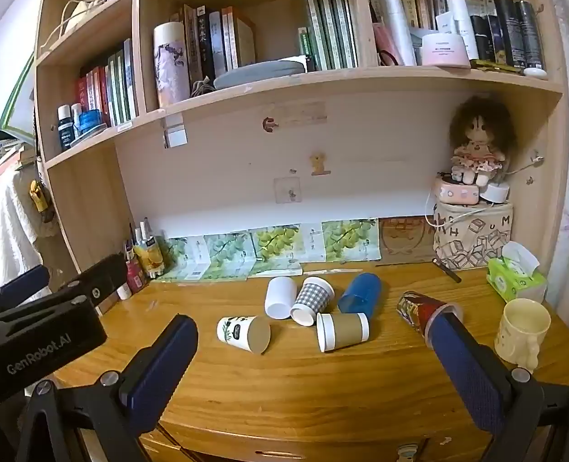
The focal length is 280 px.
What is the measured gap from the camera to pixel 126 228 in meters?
0.828

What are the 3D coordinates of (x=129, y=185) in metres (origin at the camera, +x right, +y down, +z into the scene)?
(-0.521, -0.150, 0.827)

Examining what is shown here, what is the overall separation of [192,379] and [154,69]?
0.574 m

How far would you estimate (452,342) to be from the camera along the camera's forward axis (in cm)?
8.3

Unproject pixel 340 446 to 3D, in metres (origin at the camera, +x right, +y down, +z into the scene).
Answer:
(0.070, 0.303, 0.303)

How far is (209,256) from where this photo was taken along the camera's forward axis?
0.869 metres

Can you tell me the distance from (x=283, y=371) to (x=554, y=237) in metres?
0.607

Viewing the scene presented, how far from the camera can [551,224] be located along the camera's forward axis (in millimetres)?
380

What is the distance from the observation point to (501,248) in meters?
0.548

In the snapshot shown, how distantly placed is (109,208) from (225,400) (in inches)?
26.50

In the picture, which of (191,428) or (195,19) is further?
(195,19)

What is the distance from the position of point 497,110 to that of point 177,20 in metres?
0.761

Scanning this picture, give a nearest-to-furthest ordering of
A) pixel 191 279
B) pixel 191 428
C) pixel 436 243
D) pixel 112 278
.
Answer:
pixel 112 278
pixel 191 428
pixel 436 243
pixel 191 279

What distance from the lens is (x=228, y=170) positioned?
29.59 inches

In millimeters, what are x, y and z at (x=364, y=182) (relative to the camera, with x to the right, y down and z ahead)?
(206, -127, 701)

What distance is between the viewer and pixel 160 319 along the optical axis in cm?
63.1

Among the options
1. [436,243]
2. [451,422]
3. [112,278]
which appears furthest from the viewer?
[436,243]

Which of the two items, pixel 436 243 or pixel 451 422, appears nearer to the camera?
pixel 451 422

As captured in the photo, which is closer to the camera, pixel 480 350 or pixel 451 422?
pixel 480 350

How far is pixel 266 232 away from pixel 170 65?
1.702 ft

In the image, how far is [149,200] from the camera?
0.834 metres

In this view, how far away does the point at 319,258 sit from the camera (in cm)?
79.0

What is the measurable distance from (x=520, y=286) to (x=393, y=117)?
49.0 cm
